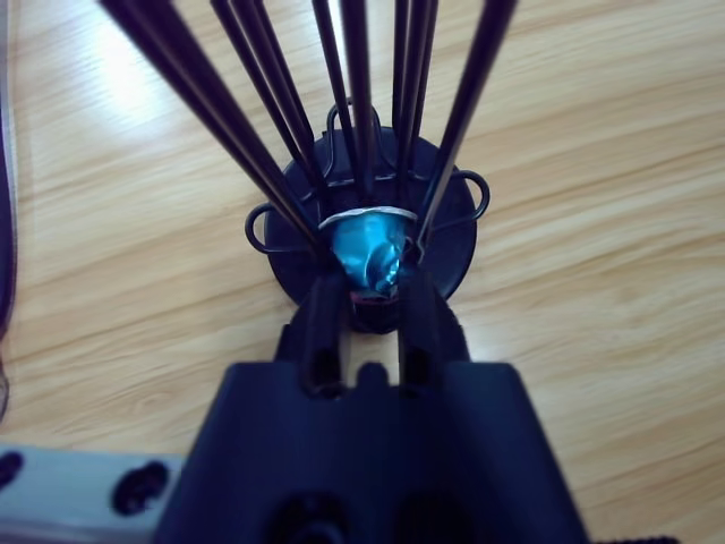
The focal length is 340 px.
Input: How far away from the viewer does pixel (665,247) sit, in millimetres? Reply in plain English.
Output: The range from the camera to pixel (665,247) is 175 mm.
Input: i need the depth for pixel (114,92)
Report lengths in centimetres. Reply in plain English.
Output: Pixel (114,92) lies at roughly 19.9 cm from the camera.
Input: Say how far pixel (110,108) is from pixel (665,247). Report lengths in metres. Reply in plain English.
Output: The distance from pixel (110,108) to pixel (665,247) is 0.323 m.
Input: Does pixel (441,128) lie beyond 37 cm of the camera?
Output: No
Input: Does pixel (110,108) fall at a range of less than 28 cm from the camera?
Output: Yes
